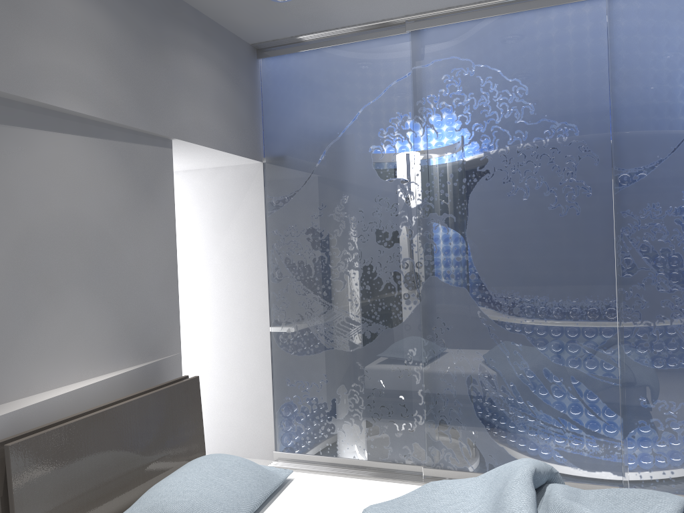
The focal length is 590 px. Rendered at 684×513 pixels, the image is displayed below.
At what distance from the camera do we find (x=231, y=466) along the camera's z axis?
2.32m

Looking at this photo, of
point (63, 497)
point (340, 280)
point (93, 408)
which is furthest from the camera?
point (340, 280)

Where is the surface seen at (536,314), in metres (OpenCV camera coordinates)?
(1.08, 0.32, 3.30)

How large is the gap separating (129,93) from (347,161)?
1422 millimetres

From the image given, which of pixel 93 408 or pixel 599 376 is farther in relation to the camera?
pixel 599 376

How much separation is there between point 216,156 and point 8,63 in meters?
1.59

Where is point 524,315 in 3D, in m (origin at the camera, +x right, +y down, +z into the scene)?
(1.02, 0.33, 3.32)

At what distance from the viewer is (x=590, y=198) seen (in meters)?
3.18

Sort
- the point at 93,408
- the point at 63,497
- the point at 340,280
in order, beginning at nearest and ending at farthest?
the point at 63,497 < the point at 93,408 < the point at 340,280

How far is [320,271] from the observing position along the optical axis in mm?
3791

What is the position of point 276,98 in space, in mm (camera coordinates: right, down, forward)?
(-430, -1033, 3873)

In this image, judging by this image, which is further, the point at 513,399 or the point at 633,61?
the point at 513,399

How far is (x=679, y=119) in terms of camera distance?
2999mm

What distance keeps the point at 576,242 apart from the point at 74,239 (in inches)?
98.2

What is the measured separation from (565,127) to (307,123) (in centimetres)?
155

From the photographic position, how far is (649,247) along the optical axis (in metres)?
3.06

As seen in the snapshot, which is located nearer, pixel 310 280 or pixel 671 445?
pixel 671 445

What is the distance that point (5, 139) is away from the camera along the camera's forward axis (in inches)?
84.5

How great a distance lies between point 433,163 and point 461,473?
6.00ft

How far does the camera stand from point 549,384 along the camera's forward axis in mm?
3282

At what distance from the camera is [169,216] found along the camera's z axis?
9.88 feet

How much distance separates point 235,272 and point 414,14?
2.00 meters

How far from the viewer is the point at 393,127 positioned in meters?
3.59
